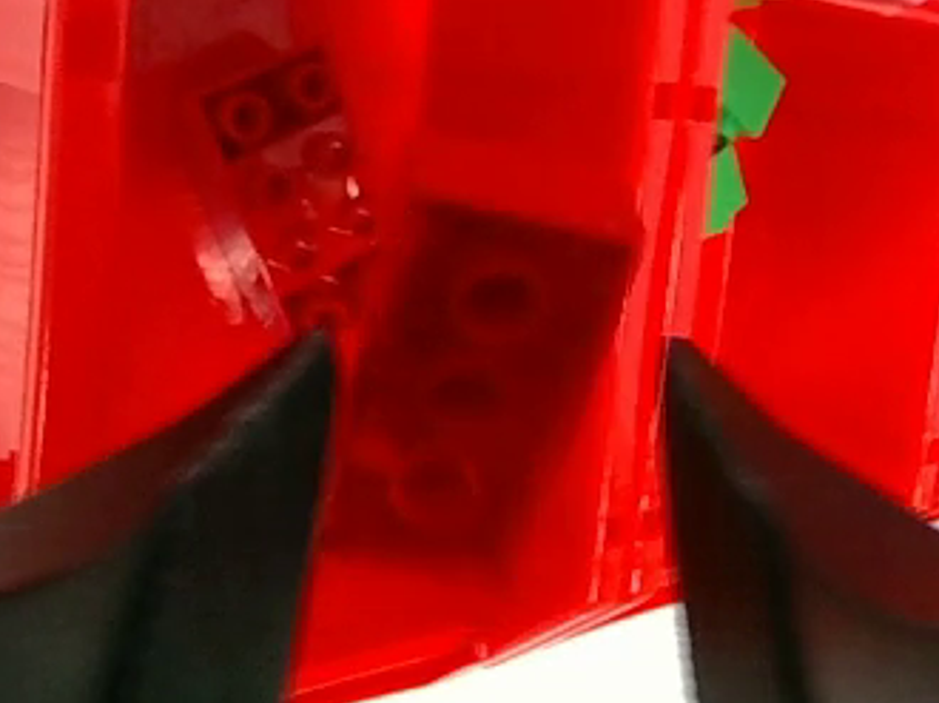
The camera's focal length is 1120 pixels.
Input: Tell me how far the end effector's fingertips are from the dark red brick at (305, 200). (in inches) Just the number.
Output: 4.0
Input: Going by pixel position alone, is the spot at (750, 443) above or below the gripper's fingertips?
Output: below
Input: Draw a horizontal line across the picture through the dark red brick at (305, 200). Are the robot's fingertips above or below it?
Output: below
